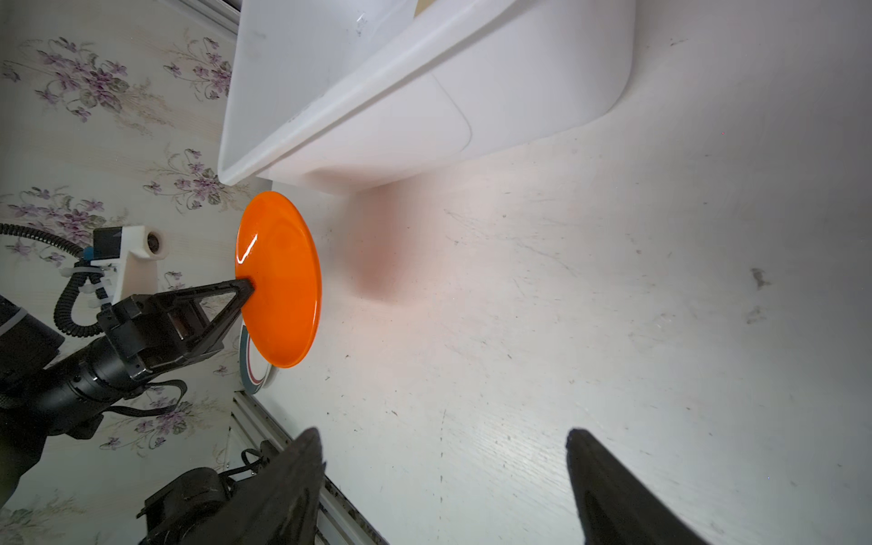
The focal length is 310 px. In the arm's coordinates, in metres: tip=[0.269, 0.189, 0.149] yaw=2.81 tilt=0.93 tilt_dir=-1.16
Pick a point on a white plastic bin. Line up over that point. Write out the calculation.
White plastic bin: pixel (374, 93)
Where the gripper would land: (589, 384)
Gap right in the picture ≈ -0.050 m
Gap up in the picture ≈ 0.143 m
Picture right, in the arm's axes = (cos(yaw), sin(yaw)) = (cos(2.81), sin(2.81)) = (-0.946, 0.326)
Picture up, in the arm's axes = (-sin(yaw), cos(yaw)) = (-0.326, -0.946)
Move = gap right · picture right + gap up · picture up = -0.050 · (-0.946, 0.326) + 0.143 · (-0.326, -0.946) = (0.001, -0.152) m
New position = tip + move = (0.269, 0.189) + (0.001, -0.152) = (0.270, 0.037) m
Distance to move = √(0.001² + (-0.152)²) = 0.152 m
Lined up before moving (within 0.02 m)? 0.152 ≥ 0.02, so no
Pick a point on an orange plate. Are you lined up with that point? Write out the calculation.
Orange plate: pixel (277, 256)
Where the gripper would land: (589, 384)
Gap right in the picture ≈ -0.261 m
Gap up in the picture ≈ 0.100 m
Picture right, in the arm's axes = (cos(yaw), sin(yaw)) = (cos(2.81), sin(2.81)) = (-0.946, 0.326)
Picture up, in the arm's axes = (-sin(yaw), cos(yaw)) = (-0.326, -0.946)
Move = gap right · picture right + gap up · picture up = -0.261 · (-0.946, 0.326) + 0.100 · (-0.326, -0.946) = (0.214, -0.180) m
New position = tip + move = (0.269, 0.189) + (0.214, -0.180) = (0.483, 0.009) m
Distance to move = √(0.214² + (-0.180)²) = 0.280 m
Lined up (within 0.02 m)? 0.280 ≥ 0.02, so no
